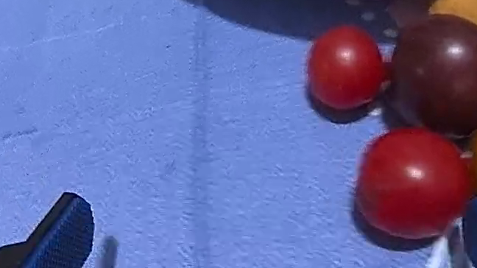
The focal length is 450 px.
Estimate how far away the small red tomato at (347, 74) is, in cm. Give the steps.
True span ≈ 2.9 cm
Opposite edges: (347, 26), (347, 113)
Apparent span = 113 − 26 = 87 px
Distance from the camera = focal length × true span ÷ apparent span = 450 × 2.9 ÷ 87 = 15.0 cm
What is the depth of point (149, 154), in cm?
15.2
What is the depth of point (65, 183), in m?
0.146
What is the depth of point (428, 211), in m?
0.108
